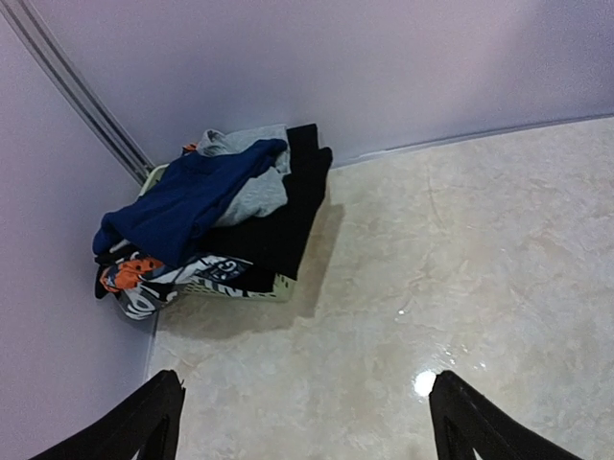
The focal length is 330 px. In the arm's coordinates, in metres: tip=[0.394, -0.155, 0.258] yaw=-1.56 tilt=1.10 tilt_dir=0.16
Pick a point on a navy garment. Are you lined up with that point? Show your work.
Navy garment: at (187, 203)
Where the gripper would land if lowered vertically: (376, 420)
Error right in the image ≈ -0.154 m
Error up in the image ≈ 0.194 m
Image right, in the arm's axes = (cos(yaw), sin(yaw)) = (cos(-1.56), sin(-1.56)) = (0.011, -1.000)
Image up, in the arm's axes = (-sin(yaw), cos(yaw)) = (1.000, 0.011)
Move = error right × image right + error up × image up = -0.154 × (0.011, -1.000) + 0.194 × (1.000, 0.011) = (0.192, 0.156) m
Goal = tip + move = (0.394, -0.155) + (0.192, 0.156) = (0.586, 0.001) m
Length of the move = √(0.192² + 0.156²) = 0.247 m
Lined up (within 0.02 m)? 0.247 ≥ 0.02, so no
